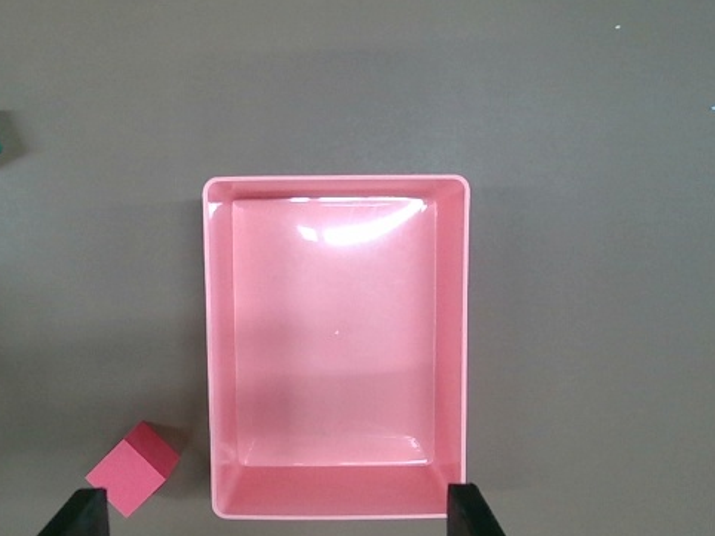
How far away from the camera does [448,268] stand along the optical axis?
22.79 inches

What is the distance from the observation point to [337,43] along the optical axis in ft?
1.978

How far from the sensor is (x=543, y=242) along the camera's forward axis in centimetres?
62.8

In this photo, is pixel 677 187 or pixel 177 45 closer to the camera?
pixel 177 45

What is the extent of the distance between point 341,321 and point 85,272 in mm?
284

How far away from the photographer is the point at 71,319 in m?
0.607

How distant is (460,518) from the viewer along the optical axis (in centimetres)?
13.3

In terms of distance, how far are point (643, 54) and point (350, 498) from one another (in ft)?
1.790

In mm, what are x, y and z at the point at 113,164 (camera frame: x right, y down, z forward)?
(-261, -111, 598)

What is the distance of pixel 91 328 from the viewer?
1.996 feet

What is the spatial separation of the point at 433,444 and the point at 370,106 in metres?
0.372

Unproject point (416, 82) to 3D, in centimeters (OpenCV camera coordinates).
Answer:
(6.0, -19.3, 61.0)

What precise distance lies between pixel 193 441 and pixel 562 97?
0.543 m

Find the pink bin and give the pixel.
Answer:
(335, 190)

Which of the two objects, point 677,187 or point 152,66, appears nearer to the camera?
point 152,66

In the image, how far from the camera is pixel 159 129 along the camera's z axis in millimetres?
599

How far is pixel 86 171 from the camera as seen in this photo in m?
0.597
